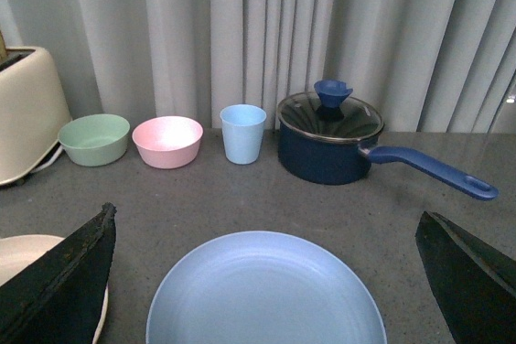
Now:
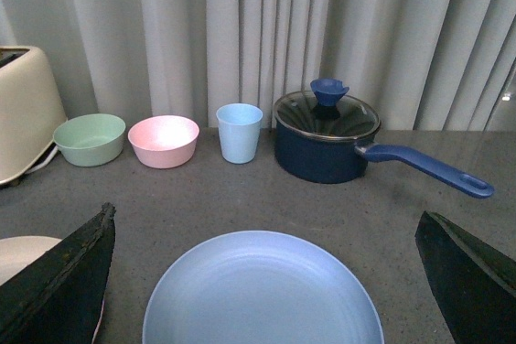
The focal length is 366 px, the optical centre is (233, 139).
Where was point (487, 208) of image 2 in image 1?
[490, 210]
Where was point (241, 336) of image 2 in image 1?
[244, 335]
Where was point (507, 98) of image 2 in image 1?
[511, 100]
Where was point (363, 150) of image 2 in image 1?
[367, 151]
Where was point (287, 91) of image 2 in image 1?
[291, 92]
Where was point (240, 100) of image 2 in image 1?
[243, 101]
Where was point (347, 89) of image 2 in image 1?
[350, 90]
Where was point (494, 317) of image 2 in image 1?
on the gripper
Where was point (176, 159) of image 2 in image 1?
[179, 160]
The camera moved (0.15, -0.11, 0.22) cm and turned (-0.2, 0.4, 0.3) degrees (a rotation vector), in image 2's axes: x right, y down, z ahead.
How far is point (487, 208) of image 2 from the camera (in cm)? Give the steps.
In image 1: (490, 210)
Lens distortion: small
Without the rotation = (490, 210) rotated by (0.2, -0.4, -0.3) degrees = (486, 207)
Shift in x = 486 - 487 = -1 px, too small to triangulate
Depth ≈ 52.4 cm
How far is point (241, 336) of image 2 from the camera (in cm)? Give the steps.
In image 1: (244, 335)
Lens distortion: small
Without the rotation = (244, 335) rotated by (0.2, -0.4, -0.3) degrees = (242, 333)
Shift in y = 333 - 336 = -3 px, too small to triangulate
Depth ≈ 35.0 cm
